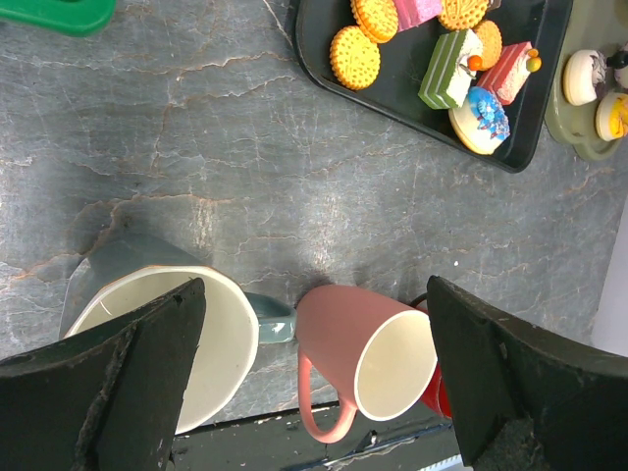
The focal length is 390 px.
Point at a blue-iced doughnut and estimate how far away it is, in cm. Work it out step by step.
Pixel: (480, 113)
Opposite edges: (463, 104), (502, 141)
Size in the image = √((502 - 463)² + (141 - 104)²) = 54 px
True size ≈ 5.4 cm
Depth = focal length × true size / size in the image = 390 × 5.4 / 54 = 39.0 cm
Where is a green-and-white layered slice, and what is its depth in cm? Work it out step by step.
Pixel: (446, 68)
Opposite edges: (430, 61), (474, 77)
Size in the image = √((474 - 430)² + (77 - 61)²) = 47 px
True size ≈ 4.5 cm
Depth = focal length × true size / size in the image = 390 × 4.5 / 47 = 37.3 cm
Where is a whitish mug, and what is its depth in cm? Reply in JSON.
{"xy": [224, 345], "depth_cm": 19.6}
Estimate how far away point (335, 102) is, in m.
0.322
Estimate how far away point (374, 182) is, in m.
0.361
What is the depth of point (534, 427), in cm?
7.3
